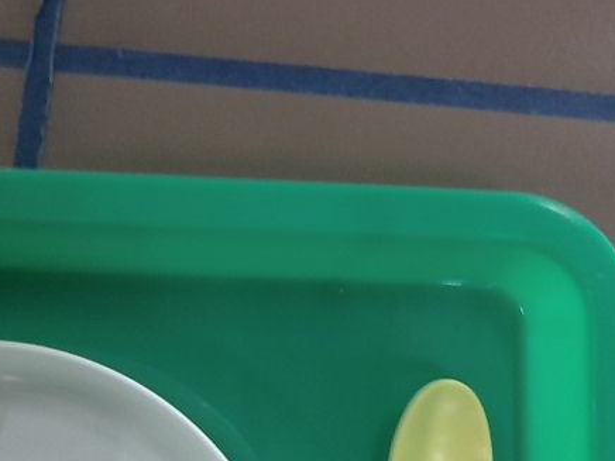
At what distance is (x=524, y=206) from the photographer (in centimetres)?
18.5

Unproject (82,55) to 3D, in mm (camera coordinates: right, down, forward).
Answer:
(-77, -60, 234)

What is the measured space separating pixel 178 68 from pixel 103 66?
26mm

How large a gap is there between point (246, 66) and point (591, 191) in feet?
0.414

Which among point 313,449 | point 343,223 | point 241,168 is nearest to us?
point 343,223

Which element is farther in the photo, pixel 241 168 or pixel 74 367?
pixel 241 168

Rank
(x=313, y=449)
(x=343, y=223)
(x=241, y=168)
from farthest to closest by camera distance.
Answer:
(x=241, y=168) → (x=313, y=449) → (x=343, y=223)

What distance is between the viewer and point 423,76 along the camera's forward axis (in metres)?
0.230

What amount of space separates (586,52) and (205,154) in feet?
0.451

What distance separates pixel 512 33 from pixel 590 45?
0.091ft

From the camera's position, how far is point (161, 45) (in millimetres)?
234

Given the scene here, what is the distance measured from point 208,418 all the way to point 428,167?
0.111 meters

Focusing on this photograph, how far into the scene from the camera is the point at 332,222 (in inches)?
7.28

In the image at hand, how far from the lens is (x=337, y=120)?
22.8 centimetres

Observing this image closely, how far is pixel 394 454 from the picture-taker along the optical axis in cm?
20.1

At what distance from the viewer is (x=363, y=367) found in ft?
0.686

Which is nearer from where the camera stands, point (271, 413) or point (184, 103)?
point (271, 413)

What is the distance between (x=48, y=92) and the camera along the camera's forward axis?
0.232 m

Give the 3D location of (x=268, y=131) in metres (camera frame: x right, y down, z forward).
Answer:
(-0.013, -0.034, 0.228)

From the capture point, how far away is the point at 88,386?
201 mm

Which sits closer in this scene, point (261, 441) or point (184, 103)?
point (261, 441)

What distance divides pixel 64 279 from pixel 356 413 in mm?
104

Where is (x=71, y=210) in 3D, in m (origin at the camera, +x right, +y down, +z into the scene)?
(-0.066, -0.005, 0.188)
